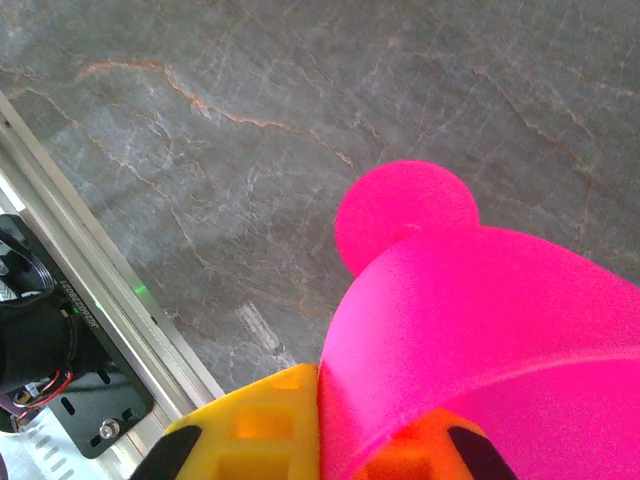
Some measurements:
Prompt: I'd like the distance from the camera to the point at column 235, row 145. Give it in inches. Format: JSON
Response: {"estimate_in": 11.3}

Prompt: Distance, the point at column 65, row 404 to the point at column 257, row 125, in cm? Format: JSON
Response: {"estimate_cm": 26.1}

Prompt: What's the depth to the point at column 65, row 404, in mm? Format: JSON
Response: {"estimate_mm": 301}

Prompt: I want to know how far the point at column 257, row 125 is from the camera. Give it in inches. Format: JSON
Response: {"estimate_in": 11.2}

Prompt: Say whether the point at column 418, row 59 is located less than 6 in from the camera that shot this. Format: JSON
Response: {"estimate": false}

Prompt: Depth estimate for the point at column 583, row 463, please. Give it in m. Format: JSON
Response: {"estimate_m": 0.104}

